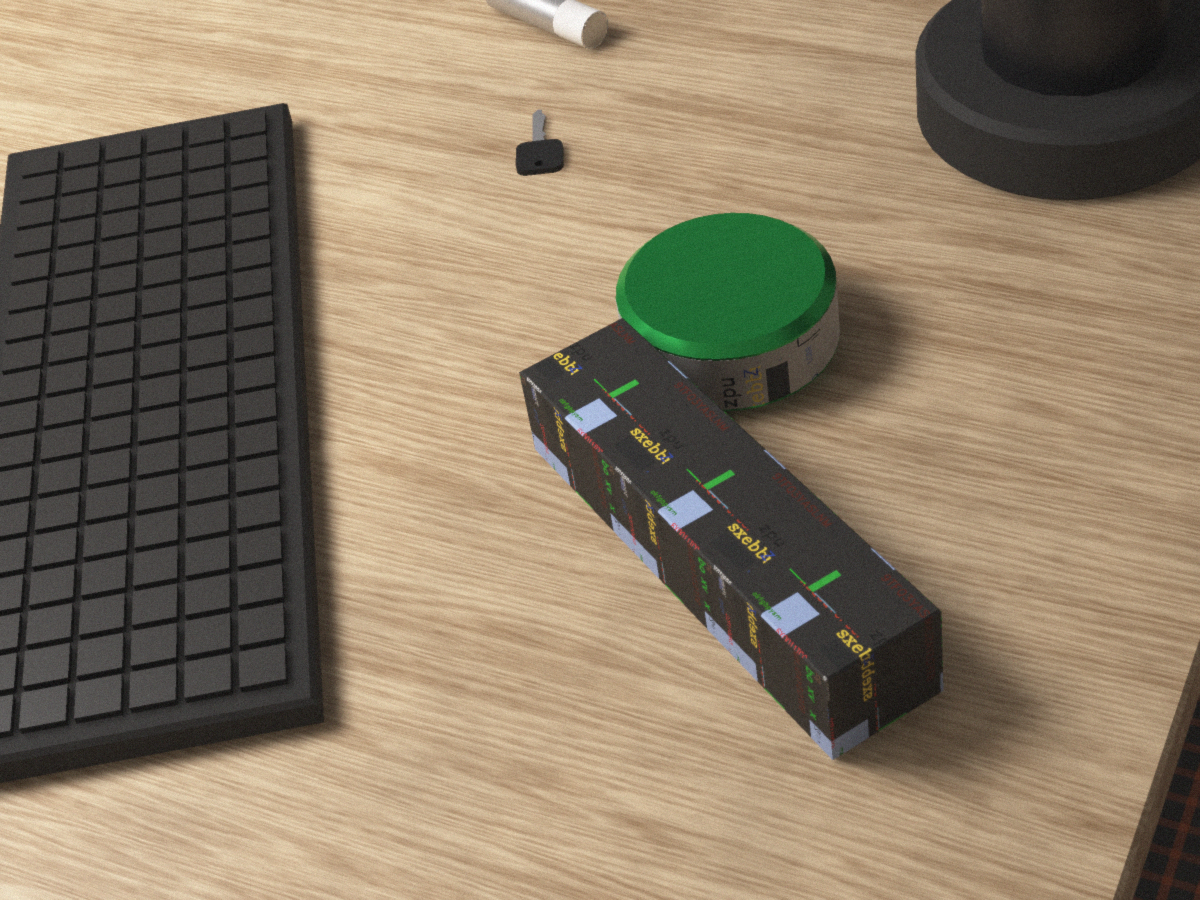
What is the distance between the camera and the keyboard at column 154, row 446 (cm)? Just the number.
81.6
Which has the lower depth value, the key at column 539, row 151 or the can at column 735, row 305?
can
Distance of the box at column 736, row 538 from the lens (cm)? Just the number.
71.0
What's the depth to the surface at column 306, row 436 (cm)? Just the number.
82.4
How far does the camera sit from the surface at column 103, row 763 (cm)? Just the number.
72.7
